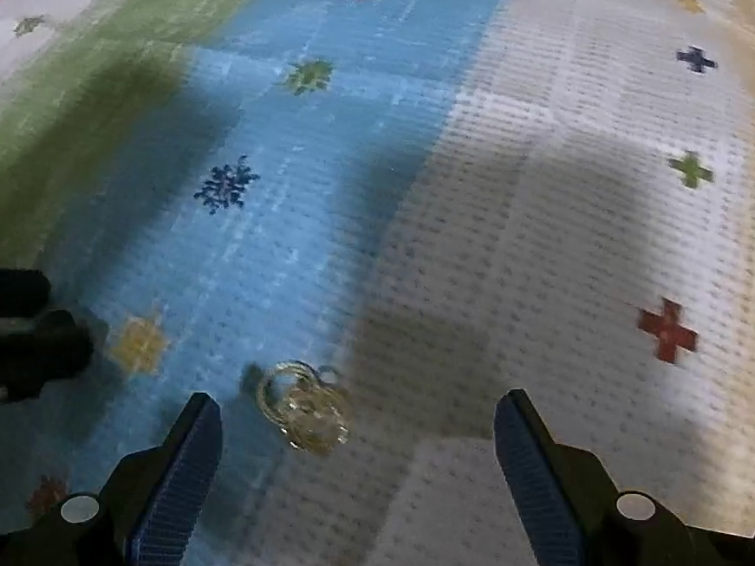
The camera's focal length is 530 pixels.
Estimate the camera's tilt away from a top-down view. ~27 deg
